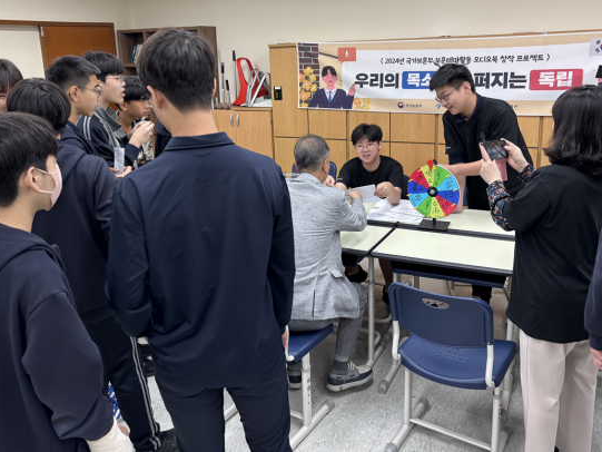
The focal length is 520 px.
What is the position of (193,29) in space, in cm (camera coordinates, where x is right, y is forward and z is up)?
(-129, 616, 235)

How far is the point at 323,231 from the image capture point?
2306mm

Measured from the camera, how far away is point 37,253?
1.06m

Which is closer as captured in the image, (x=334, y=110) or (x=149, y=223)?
(x=149, y=223)

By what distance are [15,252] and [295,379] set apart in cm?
185

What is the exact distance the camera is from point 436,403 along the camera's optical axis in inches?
99.9

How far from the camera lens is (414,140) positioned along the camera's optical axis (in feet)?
16.4

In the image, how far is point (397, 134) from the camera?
5059 mm

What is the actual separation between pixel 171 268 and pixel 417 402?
5.69 feet

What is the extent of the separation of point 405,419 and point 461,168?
1.42 meters

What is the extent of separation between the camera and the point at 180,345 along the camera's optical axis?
4.16 ft

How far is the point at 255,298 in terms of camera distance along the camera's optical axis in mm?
1277

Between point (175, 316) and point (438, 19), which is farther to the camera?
point (438, 19)

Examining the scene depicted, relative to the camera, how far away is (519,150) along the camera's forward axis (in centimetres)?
227

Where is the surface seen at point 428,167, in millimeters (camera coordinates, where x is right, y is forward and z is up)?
(676, 2772, 309)

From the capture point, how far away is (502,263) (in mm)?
2362

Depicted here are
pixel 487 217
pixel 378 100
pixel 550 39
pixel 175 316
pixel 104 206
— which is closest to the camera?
pixel 175 316

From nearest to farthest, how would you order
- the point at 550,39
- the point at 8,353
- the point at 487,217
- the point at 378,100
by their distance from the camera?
the point at 8,353 → the point at 487,217 → the point at 550,39 → the point at 378,100

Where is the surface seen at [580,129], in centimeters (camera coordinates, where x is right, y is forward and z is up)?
(85, 162, 29)

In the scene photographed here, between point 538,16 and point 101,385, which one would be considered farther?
point 538,16

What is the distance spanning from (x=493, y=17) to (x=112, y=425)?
195 inches

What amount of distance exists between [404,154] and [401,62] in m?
0.85

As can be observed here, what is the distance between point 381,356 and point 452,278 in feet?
2.43
